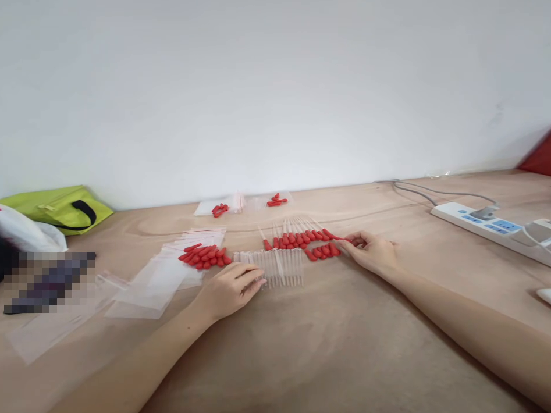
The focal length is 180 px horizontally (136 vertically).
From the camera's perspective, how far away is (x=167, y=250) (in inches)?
16.44

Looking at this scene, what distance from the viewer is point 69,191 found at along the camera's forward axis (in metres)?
0.51

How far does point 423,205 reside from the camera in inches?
20.88

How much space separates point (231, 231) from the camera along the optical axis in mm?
470

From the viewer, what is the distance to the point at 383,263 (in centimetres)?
30.1

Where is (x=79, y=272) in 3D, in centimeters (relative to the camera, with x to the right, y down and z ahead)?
(-46.2, 20.7, 42.2)

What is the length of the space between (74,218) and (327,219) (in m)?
0.72

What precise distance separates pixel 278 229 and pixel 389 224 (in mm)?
275

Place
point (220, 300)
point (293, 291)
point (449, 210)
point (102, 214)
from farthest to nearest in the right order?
point (102, 214) → point (449, 210) → point (293, 291) → point (220, 300)

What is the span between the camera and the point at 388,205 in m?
0.54

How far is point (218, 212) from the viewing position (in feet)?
1.83

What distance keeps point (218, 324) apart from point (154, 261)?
9.08 inches

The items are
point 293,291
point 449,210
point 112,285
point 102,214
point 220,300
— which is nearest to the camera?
point 220,300

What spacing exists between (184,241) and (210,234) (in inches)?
2.44

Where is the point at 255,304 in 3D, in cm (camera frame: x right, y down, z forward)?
(-3.2, 21.0, 29.2)

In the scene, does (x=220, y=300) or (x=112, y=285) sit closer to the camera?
(x=220, y=300)

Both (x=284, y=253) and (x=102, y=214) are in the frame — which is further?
(x=102, y=214)

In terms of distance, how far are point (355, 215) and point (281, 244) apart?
0.24m

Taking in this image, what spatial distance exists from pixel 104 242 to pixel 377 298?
64.7 centimetres

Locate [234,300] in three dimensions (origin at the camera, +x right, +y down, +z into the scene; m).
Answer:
(-0.059, 0.180, 0.261)

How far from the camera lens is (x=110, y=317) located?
0.29m

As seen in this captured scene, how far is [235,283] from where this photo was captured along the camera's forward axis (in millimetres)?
263

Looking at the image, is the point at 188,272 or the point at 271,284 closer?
the point at 271,284
